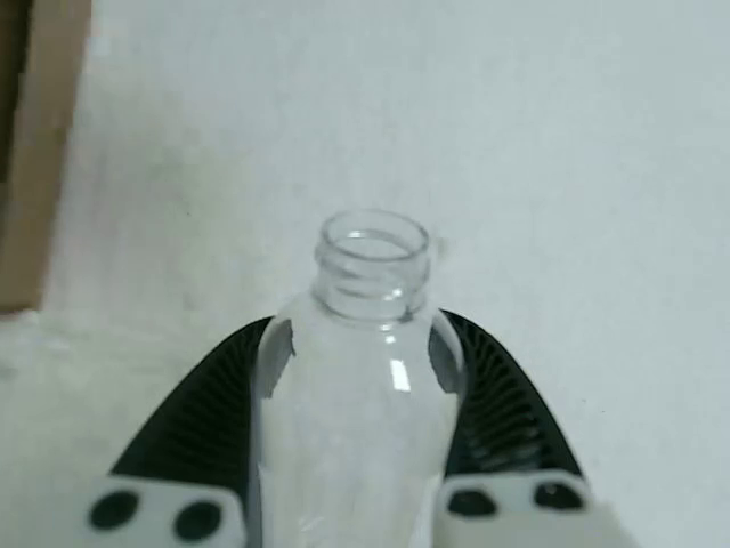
Depth reading at the surface at column 63, row 26?
(A) 10.9 cm
(B) 39.4 cm
(C) 20.7 cm
(C) 20.7 cm
how much farther is the surface at column 653, row 392 compared to the surface at column 59, row 299
(A) 2.7 cm
(B) 4.9 cm
(B) 4.9 cm
Give me the depth of the surface at column 135, row 87.
(A) 154.4 cm
(B) 42.7 cm
(C) 22.5 cm
(D) 81.3 cm
(C) 22.5 cm
Give me the range from the camera to the surface at column 83, row 306.
(A) 4.6 cm
(B) 22.0 cm
(C) 10.0 cm
(D) 48.2 cm
(B) 22.0 cm
Estimate depth: the surface at column 173, row 280.
(A) 22.7 cm
(B) 36.8 cm
(A) 22.7 cm
Q: distance between the surface at column 83, row 306 and the surface at column 135, row 87?
(A) 5.6 cm
(B) 9.7 cm
(C) 16.8 cm
(B) 9.7 cm
From the camera, how far is the surface at column 306, row 158?
(A) 44.1 cm
(B) 23.7 cm
(C) 12.8 cm
(B) 23.7 cm
